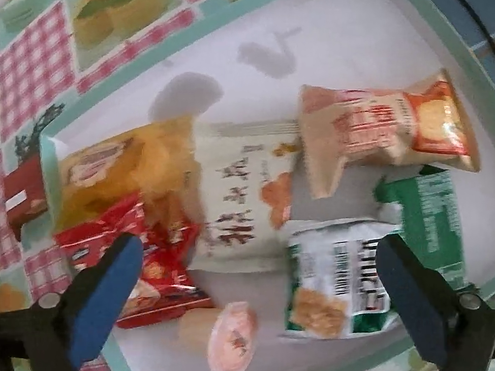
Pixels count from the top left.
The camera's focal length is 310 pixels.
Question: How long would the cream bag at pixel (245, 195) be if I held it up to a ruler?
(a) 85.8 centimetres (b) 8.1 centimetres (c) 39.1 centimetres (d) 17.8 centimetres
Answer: b

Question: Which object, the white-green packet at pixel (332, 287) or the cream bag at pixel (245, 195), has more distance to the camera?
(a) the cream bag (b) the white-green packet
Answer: a

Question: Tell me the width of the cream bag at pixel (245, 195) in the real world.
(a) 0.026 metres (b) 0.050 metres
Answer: b

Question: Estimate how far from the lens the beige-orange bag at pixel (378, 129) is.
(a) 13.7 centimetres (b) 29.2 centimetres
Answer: a

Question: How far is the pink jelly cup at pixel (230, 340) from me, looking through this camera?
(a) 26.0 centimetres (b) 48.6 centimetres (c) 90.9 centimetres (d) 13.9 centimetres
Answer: d

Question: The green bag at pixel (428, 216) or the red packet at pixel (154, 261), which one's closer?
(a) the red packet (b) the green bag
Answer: b

